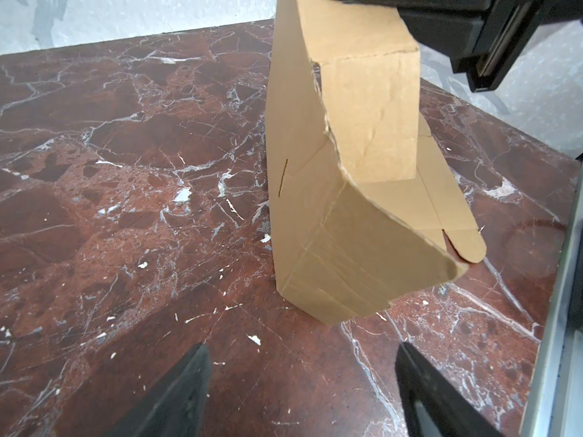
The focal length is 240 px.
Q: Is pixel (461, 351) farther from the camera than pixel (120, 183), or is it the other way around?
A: Pixel (120, 183) is the more distant one.
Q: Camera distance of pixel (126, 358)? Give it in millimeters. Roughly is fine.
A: Approximately 176 mm.
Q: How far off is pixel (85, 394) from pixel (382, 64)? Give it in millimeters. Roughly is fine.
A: roughly 246 mm
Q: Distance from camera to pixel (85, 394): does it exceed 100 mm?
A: Yep
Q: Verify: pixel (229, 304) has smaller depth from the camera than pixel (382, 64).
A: Nope
